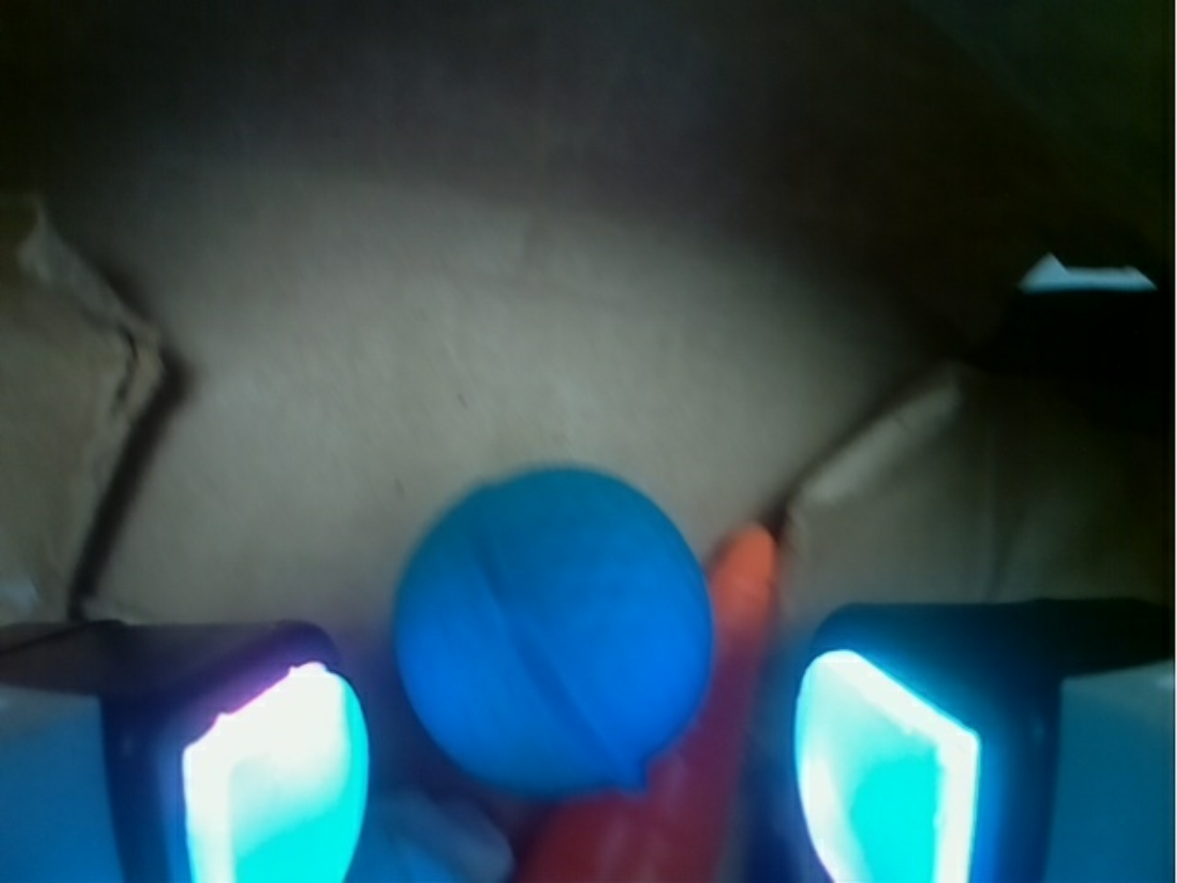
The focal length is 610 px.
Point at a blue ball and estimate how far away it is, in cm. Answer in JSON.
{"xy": [554, 617], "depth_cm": 6.2}
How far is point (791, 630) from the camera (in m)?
0.099
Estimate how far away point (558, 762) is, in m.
0.063
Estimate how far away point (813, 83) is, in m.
0.077
